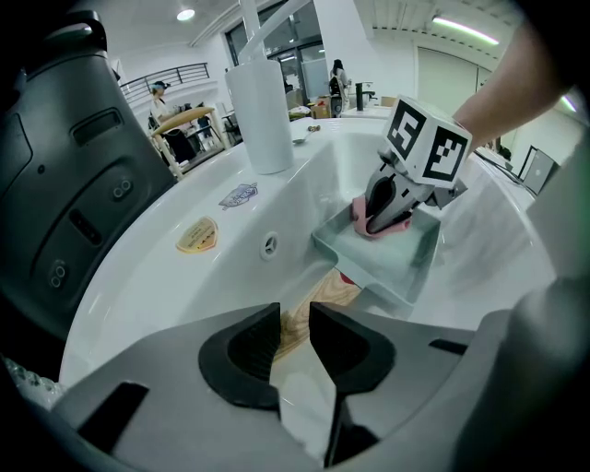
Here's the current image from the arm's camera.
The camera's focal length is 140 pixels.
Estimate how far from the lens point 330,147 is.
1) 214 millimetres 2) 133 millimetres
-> 1) 214 millimetres
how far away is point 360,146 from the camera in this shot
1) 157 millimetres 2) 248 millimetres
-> 2) 248 millimetres
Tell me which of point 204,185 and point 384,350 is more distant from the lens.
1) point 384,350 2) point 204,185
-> 2) point 204,185
